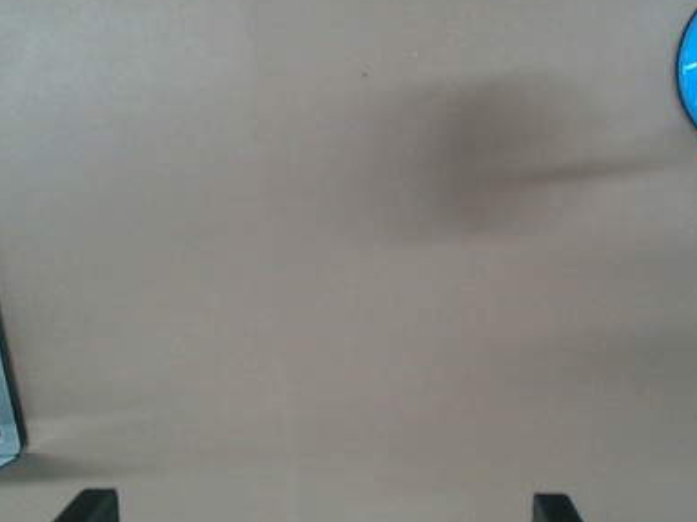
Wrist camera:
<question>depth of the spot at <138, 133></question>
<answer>0.559 m.</answer>
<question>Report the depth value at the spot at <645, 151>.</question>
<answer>0.541 m.</answer>
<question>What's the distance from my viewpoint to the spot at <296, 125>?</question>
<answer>0.551 m.</answer>
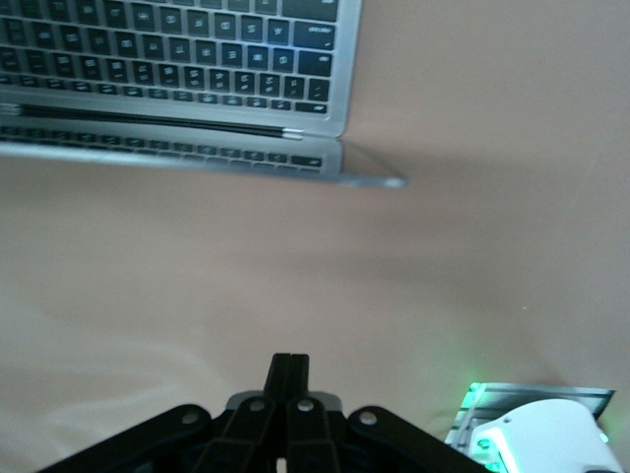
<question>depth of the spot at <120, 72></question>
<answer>0.284 m.</answer>
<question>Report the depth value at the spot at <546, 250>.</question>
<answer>0.385 m.</answer>
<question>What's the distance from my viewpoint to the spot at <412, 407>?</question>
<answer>0.496 m.</answer>
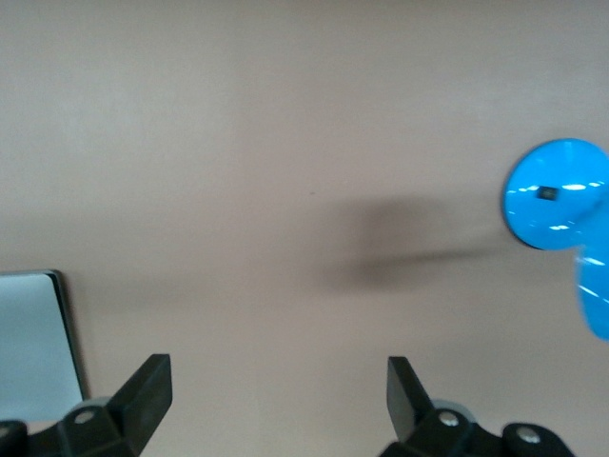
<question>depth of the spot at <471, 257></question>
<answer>0.479 m.</answer>
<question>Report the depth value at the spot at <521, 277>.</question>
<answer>0.488 m.</answer>
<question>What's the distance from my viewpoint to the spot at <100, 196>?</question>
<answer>0.443 m.</answer>
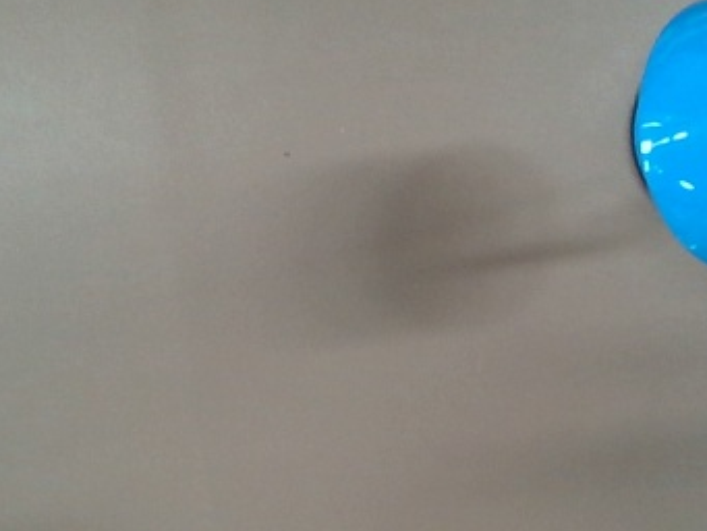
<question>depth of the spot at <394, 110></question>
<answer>0.561 m.</answer>
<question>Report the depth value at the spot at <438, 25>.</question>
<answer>0.558 m.</answer>
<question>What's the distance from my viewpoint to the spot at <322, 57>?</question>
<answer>0.557 m.</answer>
